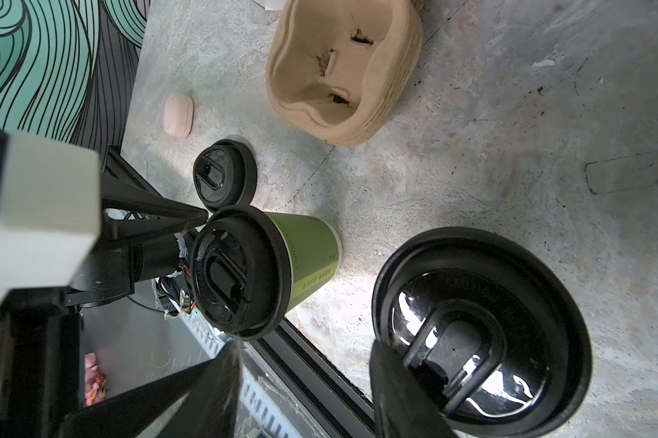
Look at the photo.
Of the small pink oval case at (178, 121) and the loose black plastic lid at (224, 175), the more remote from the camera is the small pink oval case.
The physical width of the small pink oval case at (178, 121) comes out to 4 cm.
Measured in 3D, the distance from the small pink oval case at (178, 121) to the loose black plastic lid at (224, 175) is 13 cm.
